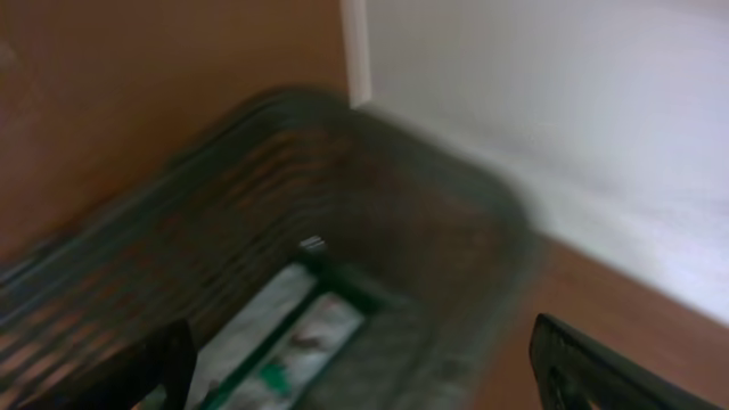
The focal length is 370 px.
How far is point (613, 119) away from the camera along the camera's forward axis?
44.4cm

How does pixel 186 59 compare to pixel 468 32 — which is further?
pixel 468 32

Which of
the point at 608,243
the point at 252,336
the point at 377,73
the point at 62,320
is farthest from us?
the point at 377,73

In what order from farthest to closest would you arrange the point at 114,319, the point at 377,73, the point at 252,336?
the point at 377,73
the point at 252,336
the point at 114,319

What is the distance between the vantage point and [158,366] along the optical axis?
0.078 meters

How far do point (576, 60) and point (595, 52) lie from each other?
2.1 cm

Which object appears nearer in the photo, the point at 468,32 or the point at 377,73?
the point at 468,32

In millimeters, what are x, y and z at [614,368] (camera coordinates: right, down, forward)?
(47, 31, 69)

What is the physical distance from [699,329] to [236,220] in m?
0.644

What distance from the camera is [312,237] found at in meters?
0.535

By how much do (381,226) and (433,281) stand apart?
0.120 metres

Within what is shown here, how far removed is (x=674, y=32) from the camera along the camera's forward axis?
0.359m

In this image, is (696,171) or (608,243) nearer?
(696,171)

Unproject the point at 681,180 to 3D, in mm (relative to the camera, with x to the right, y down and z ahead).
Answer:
(379, -30, 439)

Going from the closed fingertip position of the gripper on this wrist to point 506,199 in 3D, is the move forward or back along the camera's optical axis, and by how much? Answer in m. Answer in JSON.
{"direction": "forward", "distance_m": 0.187}

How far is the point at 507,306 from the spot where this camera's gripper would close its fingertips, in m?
0.171

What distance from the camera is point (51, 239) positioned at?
295 millimetres

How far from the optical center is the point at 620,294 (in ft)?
1.805

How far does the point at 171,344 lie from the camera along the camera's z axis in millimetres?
83

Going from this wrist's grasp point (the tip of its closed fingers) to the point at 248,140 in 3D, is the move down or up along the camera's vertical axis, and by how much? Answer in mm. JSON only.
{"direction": "up", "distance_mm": 98}

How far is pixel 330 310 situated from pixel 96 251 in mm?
274

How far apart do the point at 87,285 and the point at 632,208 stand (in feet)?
2.090

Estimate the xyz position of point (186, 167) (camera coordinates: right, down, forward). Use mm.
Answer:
(-162, -34, 332)

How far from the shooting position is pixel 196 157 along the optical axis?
336mm

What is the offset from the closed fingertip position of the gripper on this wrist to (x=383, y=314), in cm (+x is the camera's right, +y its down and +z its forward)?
(2.4, 11.0, 39.2)

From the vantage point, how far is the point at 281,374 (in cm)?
43.8

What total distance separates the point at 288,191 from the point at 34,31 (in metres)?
0.263
